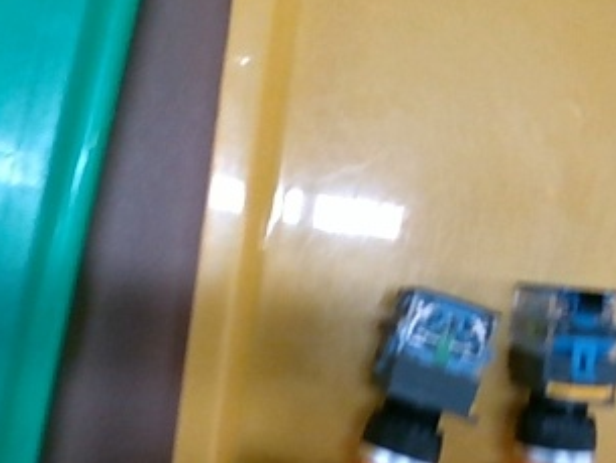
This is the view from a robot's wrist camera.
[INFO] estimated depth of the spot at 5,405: 28.0 centimeters
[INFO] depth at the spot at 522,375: 29.5 centimeters
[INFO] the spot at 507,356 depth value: 30.9 centimeters
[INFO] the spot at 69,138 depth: 27.8 centimeters
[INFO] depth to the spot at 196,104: 29.6 centimeters
